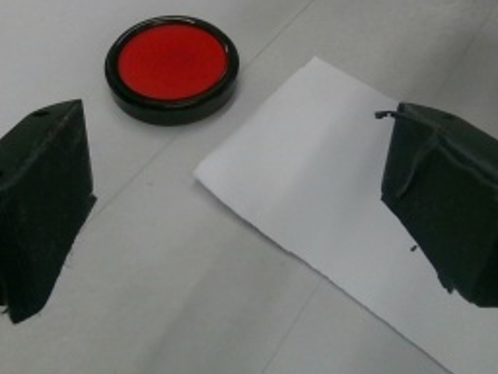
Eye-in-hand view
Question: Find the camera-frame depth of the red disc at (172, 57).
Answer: 0.22m

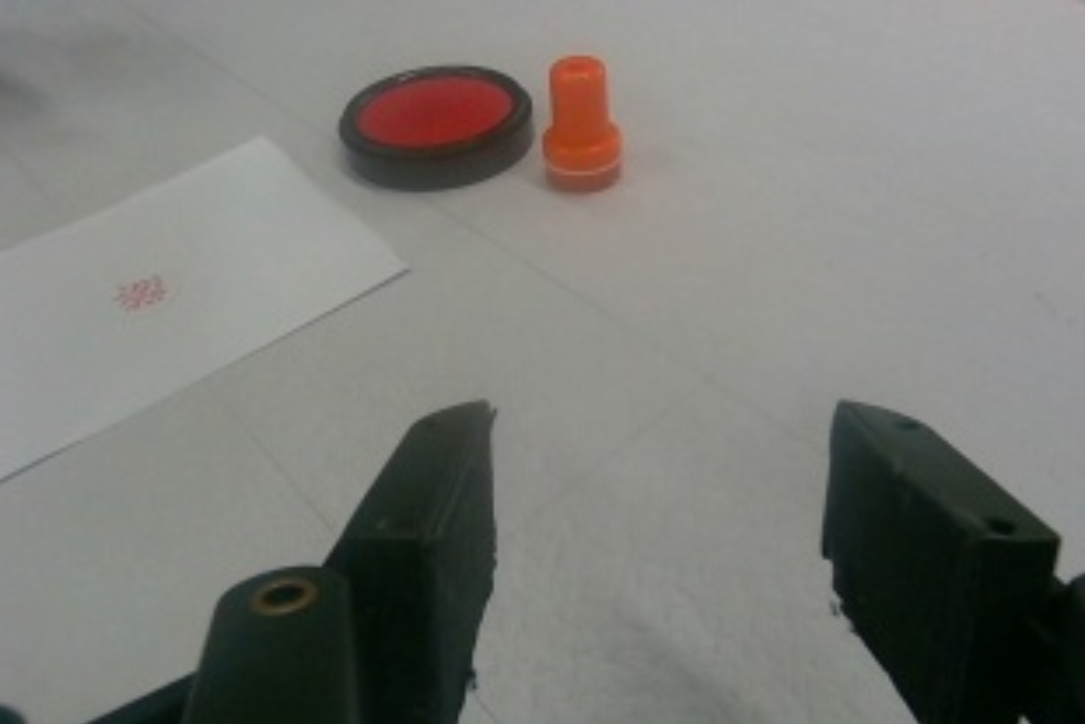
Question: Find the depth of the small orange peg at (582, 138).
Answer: 0.24m

